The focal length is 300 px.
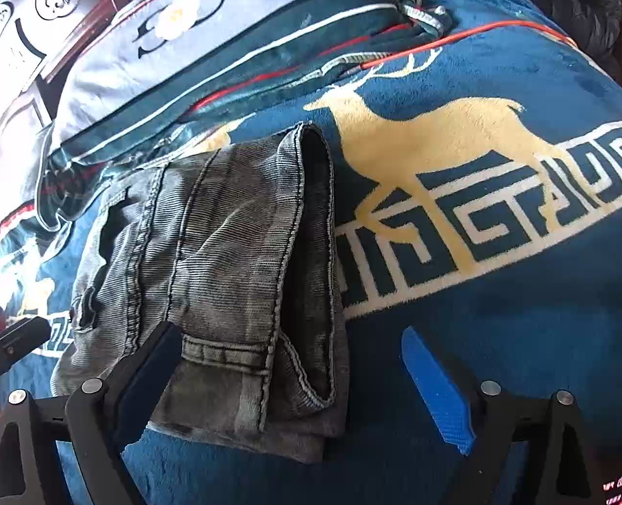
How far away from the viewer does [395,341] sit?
141mm

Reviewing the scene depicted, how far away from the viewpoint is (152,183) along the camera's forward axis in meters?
0.18

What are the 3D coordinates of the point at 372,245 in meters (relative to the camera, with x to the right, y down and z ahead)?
(0.037, -0.004, 0.173)

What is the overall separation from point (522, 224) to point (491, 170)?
1.66 inches

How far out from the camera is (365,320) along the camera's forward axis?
0.15 meters

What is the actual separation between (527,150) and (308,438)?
0.703 ft

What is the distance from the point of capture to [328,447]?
4.83 inches

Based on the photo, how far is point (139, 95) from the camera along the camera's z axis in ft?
1.14

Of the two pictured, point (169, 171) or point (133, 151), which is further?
point (133, 151)

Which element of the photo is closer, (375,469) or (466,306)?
(375,469)

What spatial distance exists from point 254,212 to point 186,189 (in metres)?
0.05

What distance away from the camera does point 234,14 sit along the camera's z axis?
28.3 centimetres

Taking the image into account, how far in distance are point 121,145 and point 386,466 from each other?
49.7cm

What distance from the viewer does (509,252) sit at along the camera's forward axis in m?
0.14

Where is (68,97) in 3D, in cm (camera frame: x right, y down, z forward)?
(-44.8, -28.9, 36.1)

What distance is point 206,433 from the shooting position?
5.09 inches

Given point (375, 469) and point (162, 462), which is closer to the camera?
point (375, 469)

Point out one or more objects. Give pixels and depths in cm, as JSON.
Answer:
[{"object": "folded pants", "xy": [213, 268], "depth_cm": 14.6}]
